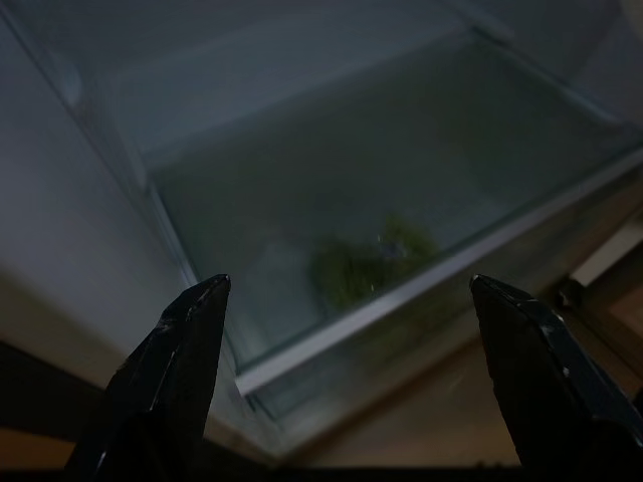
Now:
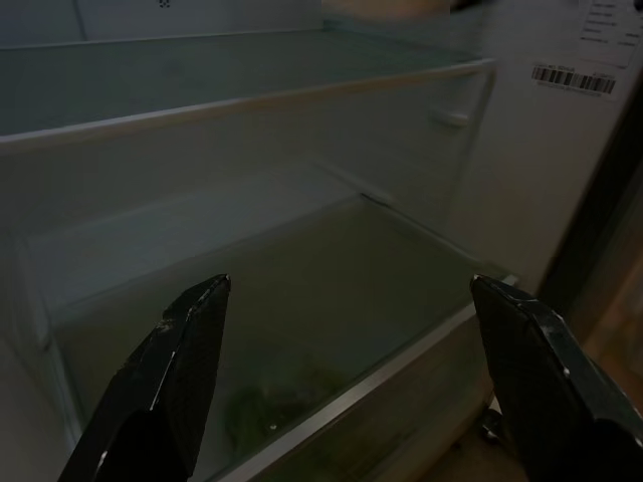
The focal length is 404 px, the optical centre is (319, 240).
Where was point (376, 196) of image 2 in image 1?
[492, 31]
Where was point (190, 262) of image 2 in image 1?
[276, 107]
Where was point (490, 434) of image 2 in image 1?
[565, 301]
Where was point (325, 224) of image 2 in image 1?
[425, 66]
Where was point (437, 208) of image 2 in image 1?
[574, 51]
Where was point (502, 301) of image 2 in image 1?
on the gripper
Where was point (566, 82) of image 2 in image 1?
out of view
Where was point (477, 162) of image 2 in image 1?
out of view
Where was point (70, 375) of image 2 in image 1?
[173, 220]
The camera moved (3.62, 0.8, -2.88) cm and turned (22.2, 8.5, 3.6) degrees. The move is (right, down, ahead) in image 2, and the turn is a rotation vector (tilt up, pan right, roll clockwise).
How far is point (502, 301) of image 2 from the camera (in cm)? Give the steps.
Match in image 1: it moves with the camera, so can't triangulate
Depth by eye ≈ 9.1 cm
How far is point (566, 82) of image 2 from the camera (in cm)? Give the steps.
Match in image 1: out of view, so can't triangulate
Depth by eye ≈ 35.8 cm
